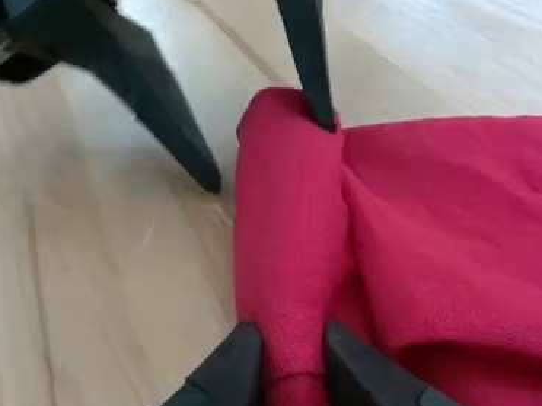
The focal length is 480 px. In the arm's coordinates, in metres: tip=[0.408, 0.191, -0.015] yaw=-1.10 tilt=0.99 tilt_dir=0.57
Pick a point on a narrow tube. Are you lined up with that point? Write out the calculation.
Narrow tube: pixel (284, 274)
Going straight down, the gripper lands at: (295, 338)
Offset right in the picture: about -0.001 m
Offset up in the picture: about 0.015 m
Picture right, in the arm's axes = (cos(yaw), sin(yaw)) = (cos(-1.10), sin(-1.10)) = (0.454, -0.891)
Picture up, in the arm's axes = (-sin(yaw), cos(yaw)) = (0.891, 0.454)
Move = offset right * picture right + offset up * picture up = -0.001 * (0.454, -0.891) + 0.015 * (0.891, 0.454) = (0.013, 0.008) m
New position = tip + move = (0.408, 0.191) + (0.013, 0.008) = (0.421, 0.199) m
Length of the move = sqrt(0.013^2 + 0.008^2) = 0.015 m
Lined up (within 0.02 m)? 0.015 < 0.02, so yes
